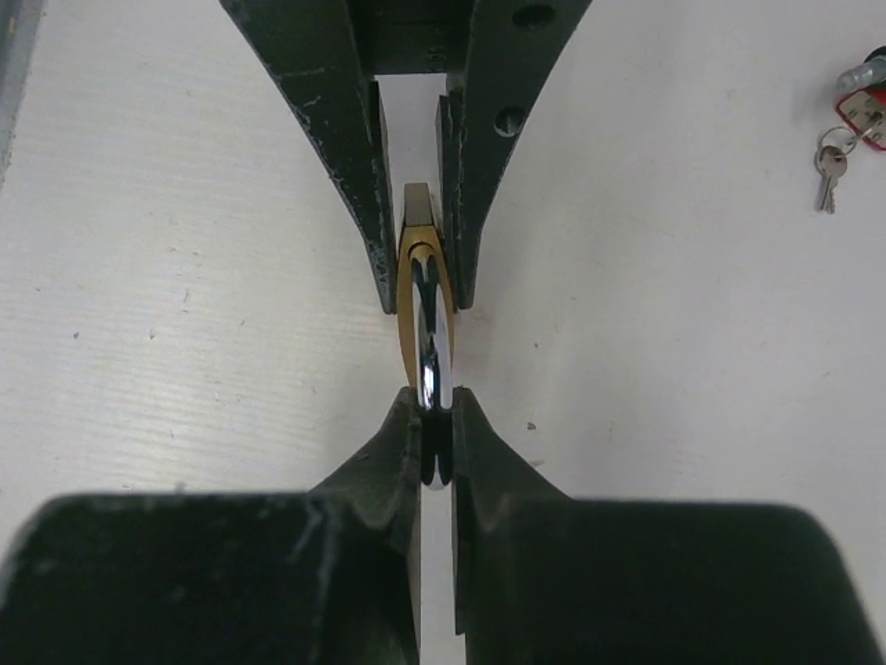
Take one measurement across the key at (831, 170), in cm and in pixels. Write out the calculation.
True span: about 3.3 cm
Endpoints: (831, 146), (831, 214)
Apparent span = 214 - 146 = 68 px
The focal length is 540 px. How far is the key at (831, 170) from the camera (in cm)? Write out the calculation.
Depth = focal length * true span / apparent span = 540 * 3.3 / 68 = 26.2 cm
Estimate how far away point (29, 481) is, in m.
0.209
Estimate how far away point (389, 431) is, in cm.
10.8
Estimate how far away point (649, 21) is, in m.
0.254
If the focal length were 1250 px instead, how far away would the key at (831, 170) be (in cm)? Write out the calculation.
Depth = focal length * true span / apparent span = 1250 * 3.3 / 68 = 60.7 cm
